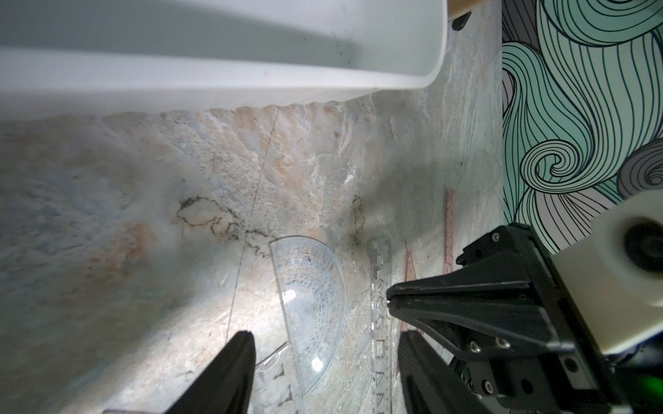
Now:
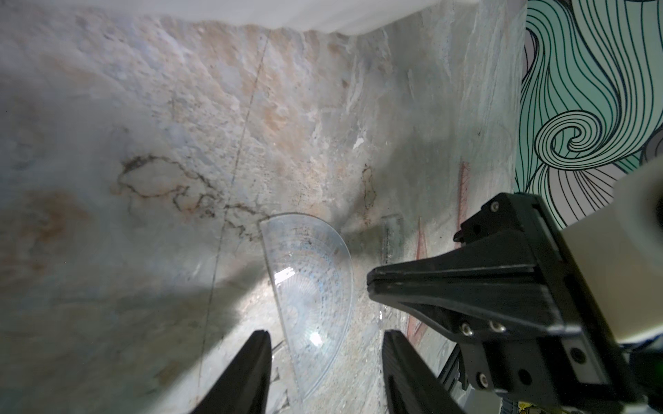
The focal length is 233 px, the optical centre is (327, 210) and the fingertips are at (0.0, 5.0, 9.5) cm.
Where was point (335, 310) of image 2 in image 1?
[331, 318]
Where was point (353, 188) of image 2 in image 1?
[344, 215]
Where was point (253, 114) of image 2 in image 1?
[267, 163]
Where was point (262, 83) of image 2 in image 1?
[274, 140]
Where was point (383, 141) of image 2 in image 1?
[370, 176]
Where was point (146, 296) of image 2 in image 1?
[189, 297]
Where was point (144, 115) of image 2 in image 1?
[195, 169]
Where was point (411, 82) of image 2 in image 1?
[393, 127]
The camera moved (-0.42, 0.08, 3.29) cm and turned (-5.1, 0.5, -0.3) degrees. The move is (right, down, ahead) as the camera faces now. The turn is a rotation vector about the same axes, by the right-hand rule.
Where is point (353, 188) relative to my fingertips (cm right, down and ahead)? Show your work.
Same point in image 1: (344, 215)
Lens distortion: small, but non-square pixels can throw off triangulation
Estimated depth ≈ 15.0 cm
Right of the camera = (x - centre x) * depth / focal length = (353 - 327) * 15.0 / 233 = 1.7 cm
Down from the camera = (y - centre y) * depth / focal length = (188 - 210) * 15.0 / 233 = -1.4 cm
Offset = (right, down, depth) - fingertips = (1.7, -1.4, 15.0) - (0.0, 5.0, 9.5) = (1.7, -6.4, 5.5) cm
If I closed now, would that point be between the fingertips? no
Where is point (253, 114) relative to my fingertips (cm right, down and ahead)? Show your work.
Same point in image 1: (267, 163)
Lens distortion: small
Without the rotation = (267, 163) rotated by (5.1, -0.5, 0.3) degrees = (264, 140)
Shift in y = 140 - 114 = 26 px
Pixels from centre = 140 - 210 = -70 px
Depth = (focal length * move down - pixels from centre * move ahead) / shift = (233 * 0.08 - (-70) * 3.29) / 26 = (18.64 - (-230.3)) / 26 = 248.94 / 26 = 9.6 cm
Right of the camera ≈ -3.0 cm
Down from the camera ≈ -3.7 cm
Offset = (right, down, depth) - fingertips = (-3.0, -3.7, 9.6) - (0.0, 5.0, 9.5) = (-3.0, -8.7, 0.1) cm
If I closed now, would that point be between the fingertips? no
